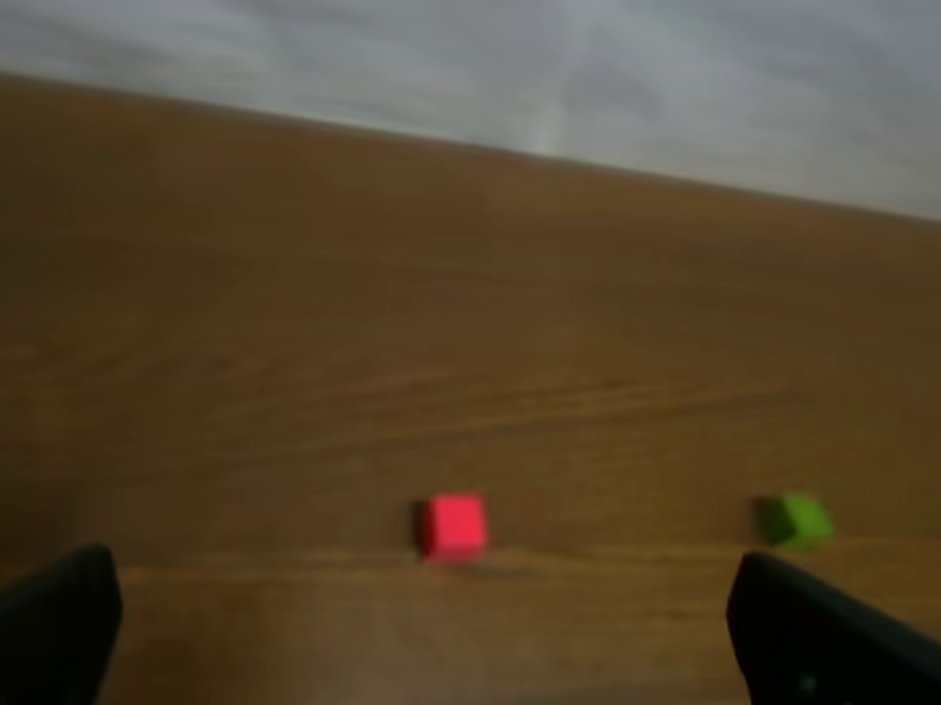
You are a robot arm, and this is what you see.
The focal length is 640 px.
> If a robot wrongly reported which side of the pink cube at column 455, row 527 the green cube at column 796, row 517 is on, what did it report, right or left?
left
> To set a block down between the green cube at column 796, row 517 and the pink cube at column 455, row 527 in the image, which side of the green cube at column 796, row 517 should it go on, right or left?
left
